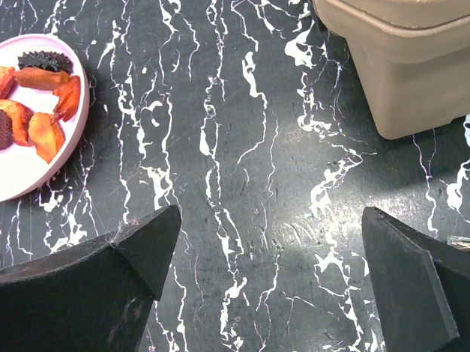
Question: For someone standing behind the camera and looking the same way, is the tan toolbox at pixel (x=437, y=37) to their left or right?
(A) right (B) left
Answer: (A) right

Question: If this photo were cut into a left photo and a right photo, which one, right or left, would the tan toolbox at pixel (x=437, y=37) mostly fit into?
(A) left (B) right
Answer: (B) right

